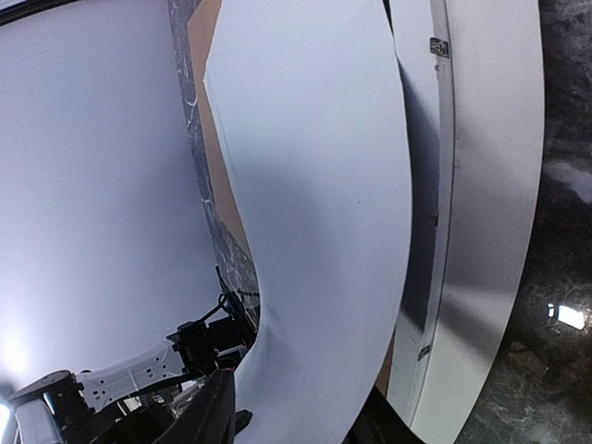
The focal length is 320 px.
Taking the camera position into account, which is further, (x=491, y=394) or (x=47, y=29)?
(x=47, y=29)

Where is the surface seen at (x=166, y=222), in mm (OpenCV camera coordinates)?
(-280, 0, 694)

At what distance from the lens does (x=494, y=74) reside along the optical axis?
0.060 meters

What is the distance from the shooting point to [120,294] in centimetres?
69.2

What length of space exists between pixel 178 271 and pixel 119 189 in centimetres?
24.4

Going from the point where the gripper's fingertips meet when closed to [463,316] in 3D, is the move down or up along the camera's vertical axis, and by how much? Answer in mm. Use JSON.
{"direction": "up", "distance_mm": 21}

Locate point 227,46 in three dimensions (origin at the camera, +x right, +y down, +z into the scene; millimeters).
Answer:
(-50, -144, 230)

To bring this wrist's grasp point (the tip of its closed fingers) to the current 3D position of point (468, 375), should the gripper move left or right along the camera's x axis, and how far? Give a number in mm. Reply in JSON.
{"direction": "right", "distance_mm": 65}

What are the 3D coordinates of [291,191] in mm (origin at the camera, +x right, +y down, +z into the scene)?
(2, -17, 170)

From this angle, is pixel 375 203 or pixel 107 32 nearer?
pixel 375 203

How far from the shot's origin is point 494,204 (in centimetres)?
7.3

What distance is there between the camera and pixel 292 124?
0.154 metres

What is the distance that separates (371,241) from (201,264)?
699 mm

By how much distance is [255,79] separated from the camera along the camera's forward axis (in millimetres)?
187

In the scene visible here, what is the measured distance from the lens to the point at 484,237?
0.079 metres

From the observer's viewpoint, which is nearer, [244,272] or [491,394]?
[491,394]

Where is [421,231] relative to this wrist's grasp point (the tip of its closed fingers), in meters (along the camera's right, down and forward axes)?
(0.042, -0.049, 0.000)

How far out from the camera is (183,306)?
0.769 metres

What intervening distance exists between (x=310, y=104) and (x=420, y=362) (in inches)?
4.65

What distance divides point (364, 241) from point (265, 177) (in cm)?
10.9

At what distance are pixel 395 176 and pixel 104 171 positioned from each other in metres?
0.682

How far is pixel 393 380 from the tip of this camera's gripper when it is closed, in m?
0.063

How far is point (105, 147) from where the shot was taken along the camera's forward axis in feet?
1.959

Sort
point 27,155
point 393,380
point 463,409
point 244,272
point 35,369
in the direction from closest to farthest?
1. point 463,409
2. point 393,380
3. point 244,272
4. point 27,155
5. point 35,369

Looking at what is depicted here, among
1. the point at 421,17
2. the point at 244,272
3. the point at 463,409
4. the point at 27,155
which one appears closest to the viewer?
the point at 421,17

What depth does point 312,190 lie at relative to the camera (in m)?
0.148

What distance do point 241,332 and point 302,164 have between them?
0.492 meters
